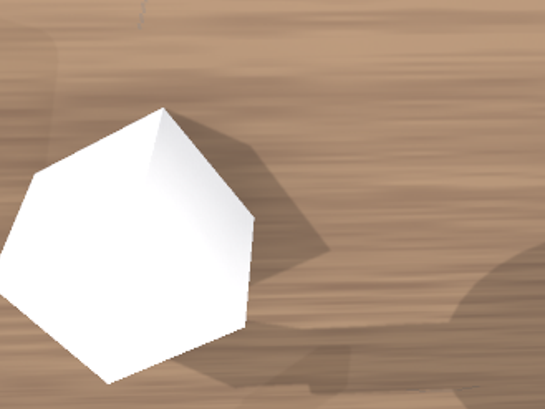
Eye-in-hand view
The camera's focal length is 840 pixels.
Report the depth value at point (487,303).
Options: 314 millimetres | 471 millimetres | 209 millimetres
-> 209 millimetres
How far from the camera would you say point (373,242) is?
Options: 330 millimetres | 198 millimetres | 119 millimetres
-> 198 millimetres
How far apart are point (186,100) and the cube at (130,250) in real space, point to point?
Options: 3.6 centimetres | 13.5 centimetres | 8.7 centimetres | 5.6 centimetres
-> 3.6 centimetres
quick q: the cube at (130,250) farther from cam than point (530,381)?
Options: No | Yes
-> No
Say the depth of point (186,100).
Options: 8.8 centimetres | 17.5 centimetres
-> 17.5 centimetres
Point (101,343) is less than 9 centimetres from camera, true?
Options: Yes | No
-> No
